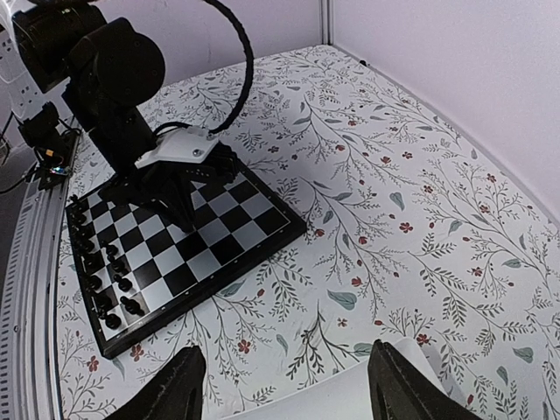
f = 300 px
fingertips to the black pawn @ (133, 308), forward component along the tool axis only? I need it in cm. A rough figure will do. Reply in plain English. In the gripper's forward direction, the gap from the tips to the black pawn @ (133, 308) measures 15 centimetres.
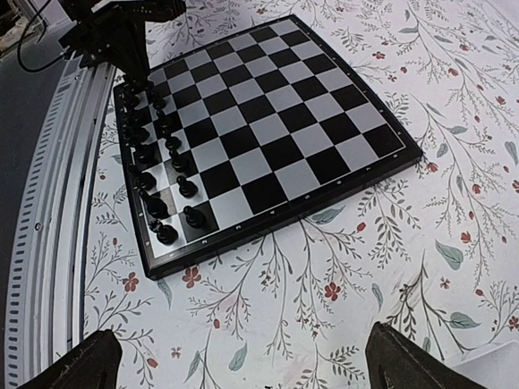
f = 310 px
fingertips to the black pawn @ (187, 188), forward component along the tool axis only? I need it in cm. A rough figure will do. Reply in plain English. In the gripper's forward direction, the gap from the tips to the black pawn @ (187, 188) measures 19 centimetres.
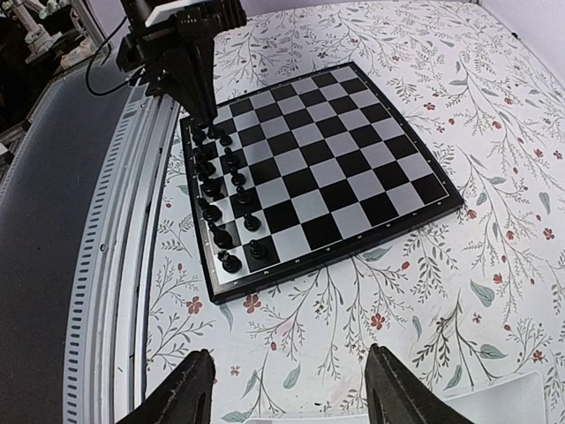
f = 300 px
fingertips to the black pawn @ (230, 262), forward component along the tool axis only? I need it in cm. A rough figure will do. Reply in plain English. In the gripper's forward direction, the gap from the tips to the black pawn @ (230, 262) measures 17 centimetres.
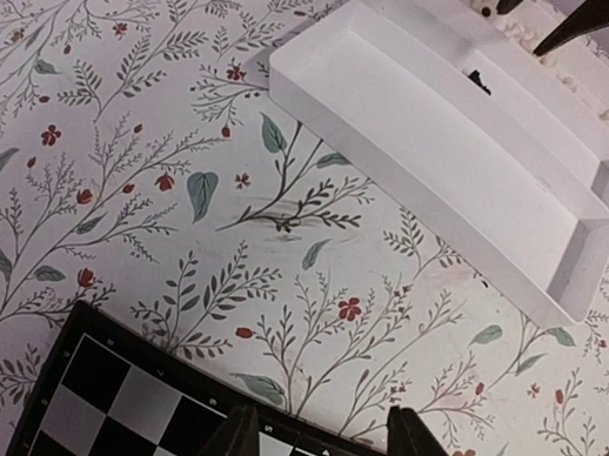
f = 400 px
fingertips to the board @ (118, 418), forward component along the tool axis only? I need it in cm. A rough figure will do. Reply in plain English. In the gripper's forward direction, the gap from the tips to the board @ (118, 418) measures 5 centimetres.
